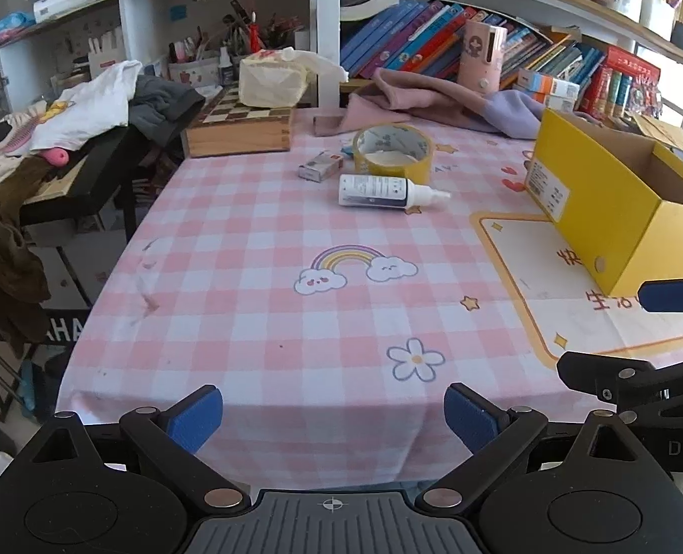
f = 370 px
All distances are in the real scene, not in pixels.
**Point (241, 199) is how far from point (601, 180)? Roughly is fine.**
Roughly 39 centimetres.

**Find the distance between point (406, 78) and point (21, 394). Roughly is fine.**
Estimated: 131 centimetres.

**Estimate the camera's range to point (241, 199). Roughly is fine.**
About 40 centimetres.

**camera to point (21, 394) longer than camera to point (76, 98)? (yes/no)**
Yes

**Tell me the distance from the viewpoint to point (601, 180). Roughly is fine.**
About 30 centimetres from the camera.

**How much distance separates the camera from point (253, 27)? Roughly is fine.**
It's 57 centimetres away.

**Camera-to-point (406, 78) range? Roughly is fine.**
Close to 58 centimetres.

